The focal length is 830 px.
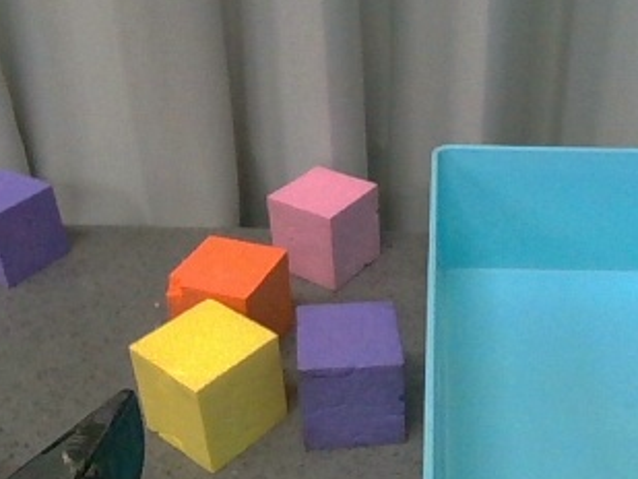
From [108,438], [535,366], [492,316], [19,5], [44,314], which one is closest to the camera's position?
[108,438]

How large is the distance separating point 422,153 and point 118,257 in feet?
0.863

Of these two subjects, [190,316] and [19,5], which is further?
[19,5]

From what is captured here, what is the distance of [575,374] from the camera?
20.07 inches

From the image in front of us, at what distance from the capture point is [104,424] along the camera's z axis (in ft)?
0.301

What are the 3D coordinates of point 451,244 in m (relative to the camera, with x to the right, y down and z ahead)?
(0.101, 0.004, 0.619)

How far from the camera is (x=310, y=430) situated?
464mm

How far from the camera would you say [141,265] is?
66.0cm

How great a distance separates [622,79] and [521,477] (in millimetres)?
338

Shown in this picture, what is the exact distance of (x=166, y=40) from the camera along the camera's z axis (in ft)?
2.039

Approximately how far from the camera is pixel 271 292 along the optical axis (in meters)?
0.531

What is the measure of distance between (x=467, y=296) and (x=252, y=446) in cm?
20.1

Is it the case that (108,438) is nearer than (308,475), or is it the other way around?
(108,438)

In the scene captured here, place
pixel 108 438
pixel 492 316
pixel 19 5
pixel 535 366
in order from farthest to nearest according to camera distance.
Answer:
pixel 19 5
pixel 492 316
pixel 535 366
pixel 108 438

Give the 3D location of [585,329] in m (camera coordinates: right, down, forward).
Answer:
(0.182, 0.062, 0.549)

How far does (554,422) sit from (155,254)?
13.65 inches

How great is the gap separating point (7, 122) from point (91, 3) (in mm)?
133

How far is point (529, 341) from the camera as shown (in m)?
0.542

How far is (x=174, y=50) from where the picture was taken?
62.7cm

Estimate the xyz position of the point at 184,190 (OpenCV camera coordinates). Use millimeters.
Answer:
(-110, -40, 694)

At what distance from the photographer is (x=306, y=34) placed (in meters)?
0.614

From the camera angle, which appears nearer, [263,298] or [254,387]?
[254,387]

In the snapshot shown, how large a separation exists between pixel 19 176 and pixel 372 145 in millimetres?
283
